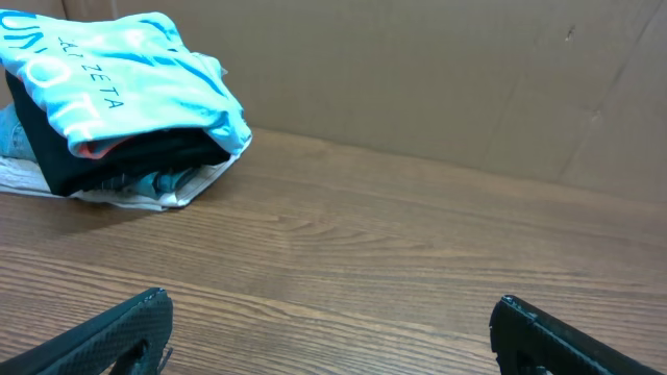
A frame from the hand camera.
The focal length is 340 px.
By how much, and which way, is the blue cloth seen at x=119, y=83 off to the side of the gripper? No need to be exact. 206 mm left.
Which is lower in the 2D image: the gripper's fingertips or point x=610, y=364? Point x=610, y=364.
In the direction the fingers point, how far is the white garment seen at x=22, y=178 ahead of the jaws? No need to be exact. About 266 mm.
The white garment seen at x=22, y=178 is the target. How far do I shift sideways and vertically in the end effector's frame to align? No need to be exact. 345 mm left, 81 mm down.
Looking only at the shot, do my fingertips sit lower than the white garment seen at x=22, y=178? Yes.
